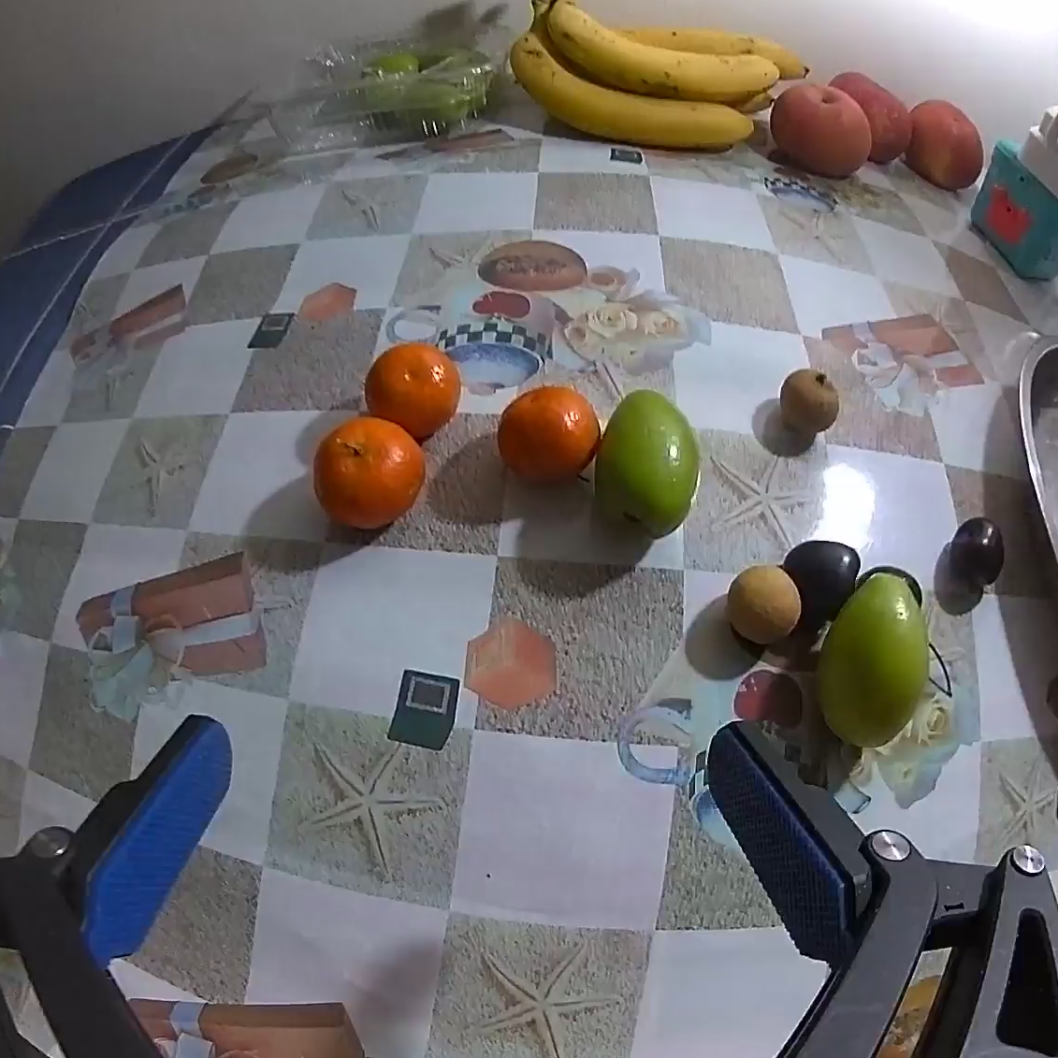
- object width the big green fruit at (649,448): 34 millimetres
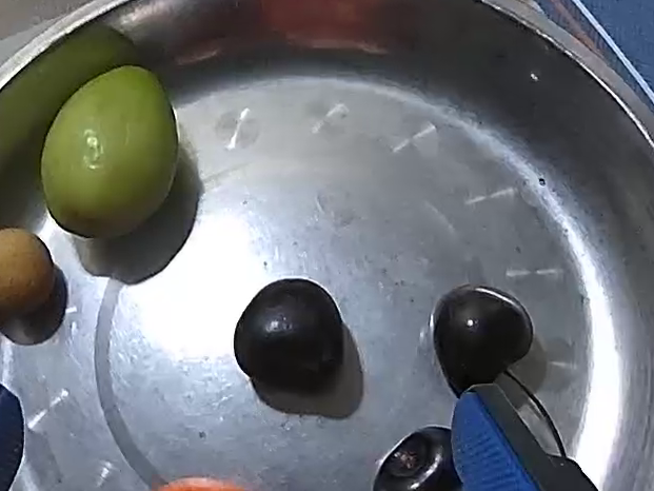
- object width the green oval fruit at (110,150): 38 millimetres
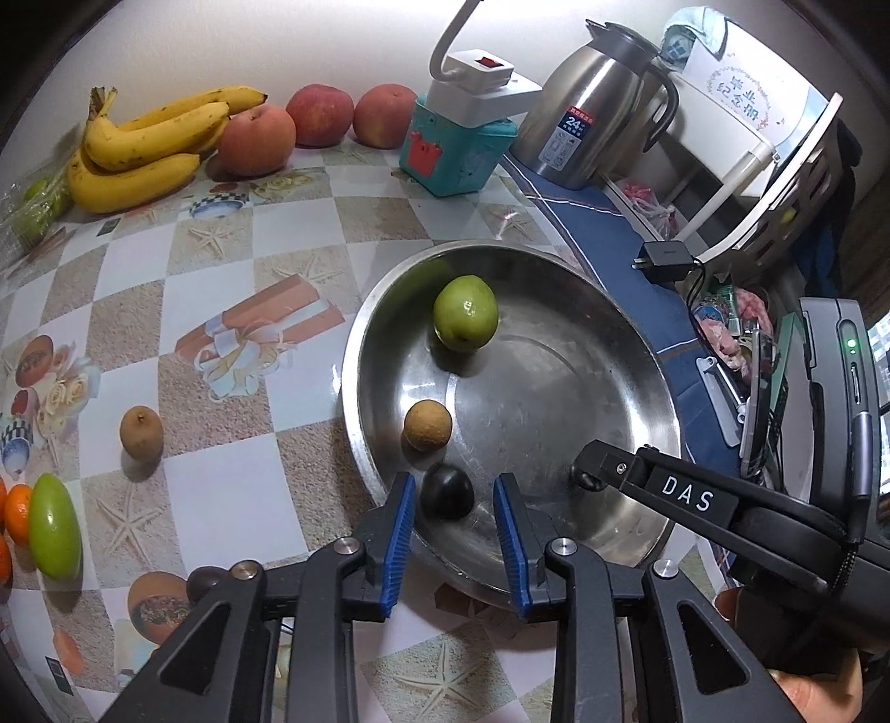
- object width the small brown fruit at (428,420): 23 millimetres
